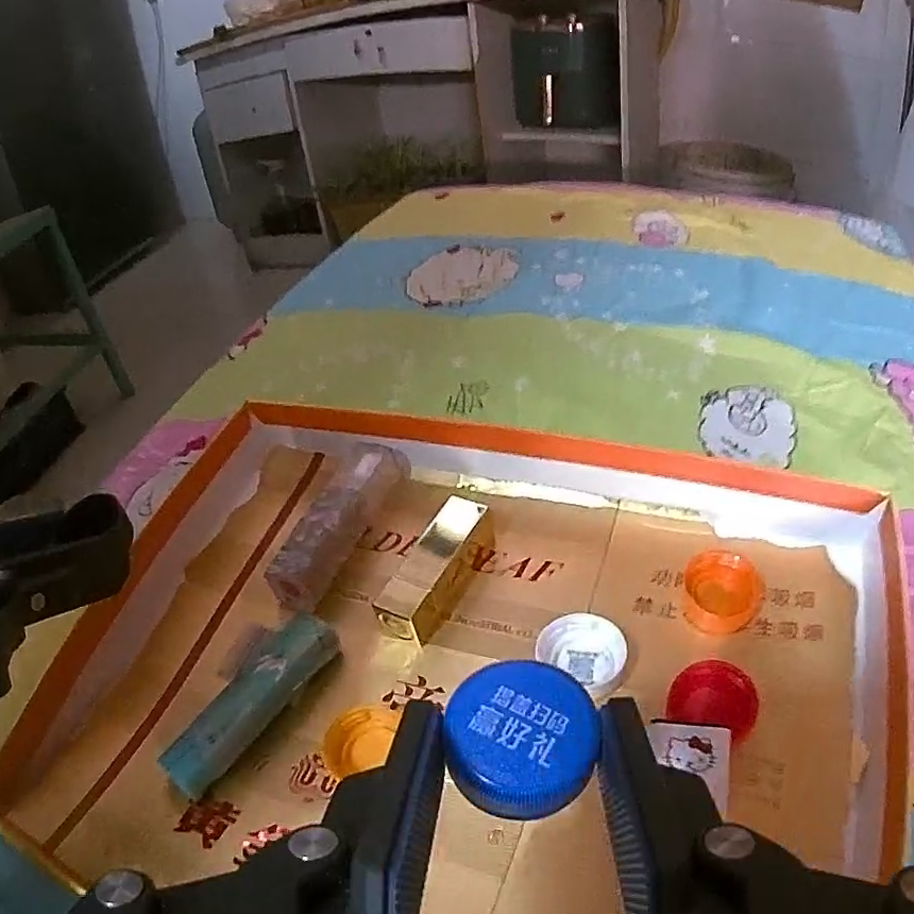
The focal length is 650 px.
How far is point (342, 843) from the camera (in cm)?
7.7
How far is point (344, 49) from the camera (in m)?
1.13
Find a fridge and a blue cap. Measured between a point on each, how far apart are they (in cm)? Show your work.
Fridge: pixel (84, 146), depth ≈ 169.7 cm
Blue cap: pixel (521, 730), depth ≈ 11.4 cm
Difference in the image plane ≈ 229.8 cm
Depth difference = 169.7 − 11.4 = 158.3 cm
Total distance = √(difference in the image plane² + depth difference²) = √(229.8² + 158.3²) = 279.0 cm
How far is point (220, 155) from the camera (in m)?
1.46
